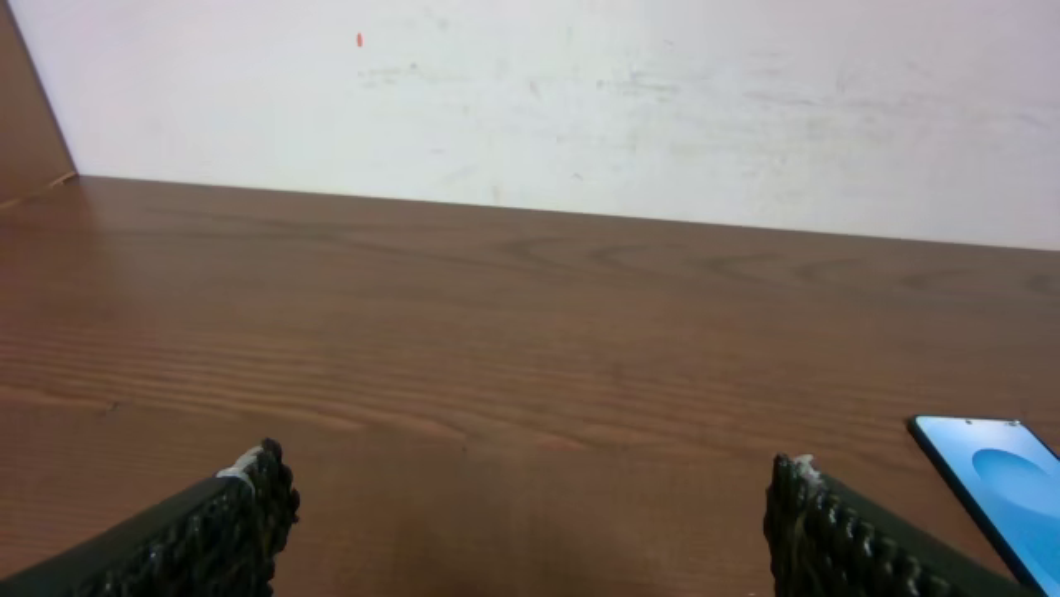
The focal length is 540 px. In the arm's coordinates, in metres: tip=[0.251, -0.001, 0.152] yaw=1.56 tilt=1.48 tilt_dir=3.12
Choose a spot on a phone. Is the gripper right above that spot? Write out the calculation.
Phone: at (999, 465)
Where the gripper would land: below the image
Gap right in the image ≈ 0.287 m
Gap up in the image ≈ 0.154 m
Image right, in the arm's axes = (cos(yaw), sin(yaw)) = (cos(1.56), sin(1.56)) = (0.011, 1.000)
Image up, in the arm's axes = (-sin(yaw), cos(yaw)) = (-1.000, 0.011)
Move = gap right × image right + gap up × image up = 0.287 × (0.011, 1.000) + 0.154 × (-1.000, 0.011) = (-0.151, 0.289) m
New position = tip + move = (0.251, -0.001) + (-0.151, 0.289) = (0.100, 0.288) m
Distance to move = √((-0.151)² + 0.289²) = 0.326 m
Lined up (within 0.02 m)? 0.326 ≥ 0.02, so no
